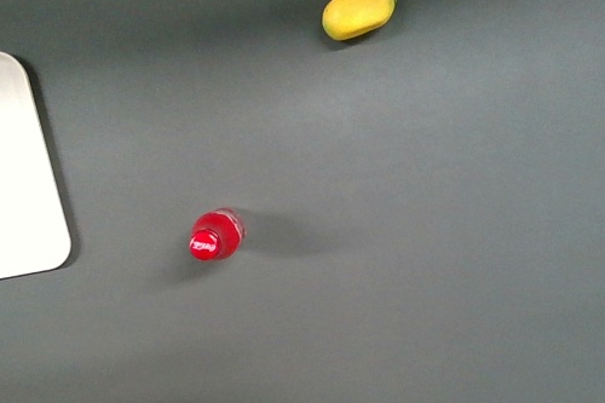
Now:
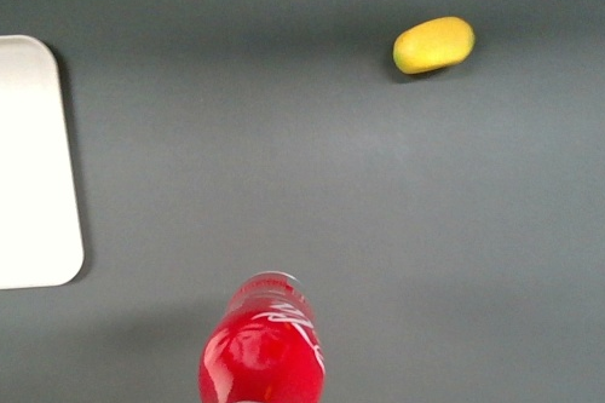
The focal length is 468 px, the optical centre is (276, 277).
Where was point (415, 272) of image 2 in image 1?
[373, 223]
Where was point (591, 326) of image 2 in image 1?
[549, 256]
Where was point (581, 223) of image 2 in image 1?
[525, 159]
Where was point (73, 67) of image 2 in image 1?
[42, 74]
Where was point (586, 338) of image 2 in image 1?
[546, 268]
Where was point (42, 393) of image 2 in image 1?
[50, 370]
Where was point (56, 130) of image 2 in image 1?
[34, 131]
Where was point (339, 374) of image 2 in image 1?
[315, 326]
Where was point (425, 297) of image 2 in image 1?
[385, 245]
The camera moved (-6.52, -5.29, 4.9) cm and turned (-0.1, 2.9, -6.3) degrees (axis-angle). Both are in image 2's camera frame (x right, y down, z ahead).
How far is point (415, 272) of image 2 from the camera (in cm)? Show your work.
Match in image 1: (373, 223)
Lens distortion: small
Corrected for the turn = (373, 223) rotated by (0.1, -2.9, 6.3) degrees = (354, 232)
Parallax in x = 354 − 415 = -61 px
Pixels from centre = 354 − 276 = 78 px
Depth = (focal length × move right − pixels from centre × move ahead) ÷ parallax = (468 × (-6.52) − 78 × 4.9) ÷ (-61) = (-3051.36 − 382.2) ÷ (-61) = -3433.56 ÷ (-61) = 56.3 cm
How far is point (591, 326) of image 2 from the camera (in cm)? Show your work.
Match in image 1: (549, 256)
Lens distortion: small
Corrected for the turn = (549, 256) rotated by (0.1, -2.9, 6.3) degrees = (519, 284)
Parallax in x = 519 − 591 = -72 px
Pixels from centre = 519 − 276 = 243 px
Depth = (focal length × move right − pixels from centre × move ahead) ÷ parallax = (468 × (-6.52) − 243 × 4.9) ÷ (-72) = (-3051.36 − 1190.7) ÷ (-72) = -4242.06 ÷ (-72) = 58.9 cm
